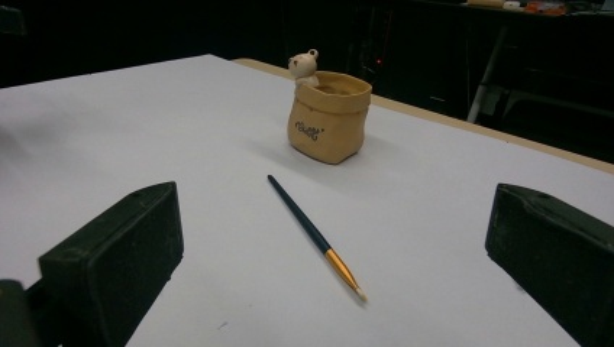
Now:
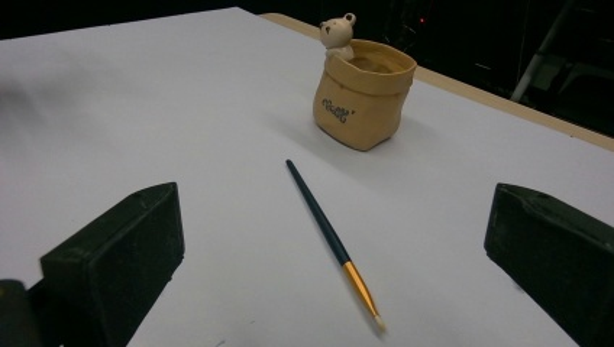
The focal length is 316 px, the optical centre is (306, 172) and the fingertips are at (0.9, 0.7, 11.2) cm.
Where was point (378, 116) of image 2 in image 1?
[344, 132]
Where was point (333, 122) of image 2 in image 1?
[306, 141]
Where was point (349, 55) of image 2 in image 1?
[315, 83]
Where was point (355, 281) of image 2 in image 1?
[337, 264]
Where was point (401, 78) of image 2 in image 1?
[360, 99]
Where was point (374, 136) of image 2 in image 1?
[343, 150]
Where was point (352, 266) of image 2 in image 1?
[333, 253]
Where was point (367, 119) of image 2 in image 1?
[335, 135]
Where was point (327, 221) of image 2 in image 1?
[310, 222]
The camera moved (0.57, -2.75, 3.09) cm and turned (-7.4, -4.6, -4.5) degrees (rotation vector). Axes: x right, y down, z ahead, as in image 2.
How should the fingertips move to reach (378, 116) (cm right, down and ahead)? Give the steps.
In image 1: (344, 132)
Lens distortion: small
Corrected for the turn = (344, 132) rotated by (7.4, 4.6, 4.5) degrees = (376, 93)
Disparity in y = 93 − 116 = -23 px
Pixels from centre = 93 − 172 = -79 px
Depth = (focal length × move down − pixels from centre × move ahead) / disparity = (316 × (-2.75) − (-79) × 3.09) / (-23) = (-869 − (-244.11)) / (-23) = -624.89 / (-23) = 27.2 cm
Right of the camera = (x − centre x) × depth / focal length = (378 − 306) × 27.2 / 316 = 6.2 cm
Down from the camera = (y − centre y) × depth / focal length = (116 − 172) × 27.2 / 316 = -4.8 cm
From the fingertips = (right, down, depth) − fingertips = (6.2, -4.8, 27.2) − (0.9, 0.7, 11.2) = (5.3, -5.5, 16.0) cm
Would closing now pinch that exact spot? no
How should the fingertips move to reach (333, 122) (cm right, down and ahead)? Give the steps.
In image 1: (306, 141)
Lens distortion: small
Corrected for the turn = (306, 141) rotated by (7.4, 4.6, 4.5) degrees = (336, 100)
Disparity in y = 100 − 122 = -22 px
Pixels from centre = 100 − 172 = -72 px
Depth = (focal length × move down − pixels from centre × move ahead) / disparity = (316 × (-2.75) − (-72) × 3.09) / (-22) = (-869 − (-222.48)) / (-22) = -646.52 / (-22) = 29.4 cm
Right of the camera = (x − centre x) × depth / focal length = (333 − 306) × 29.4 / 316 = 2.5 cm
Down from the camera = (y − centre y) × depth / focal length = (122 − 172) × 29.4 / 316 = -4.7 cm
From the fingertips = (right, down, depth) − fingertips = (2.5, -4.7, 29.4) − (0.9, 0.7, 11.2) = (1.6, -5.4, 18.2) cm
Would closing now pinch that exact spot? no
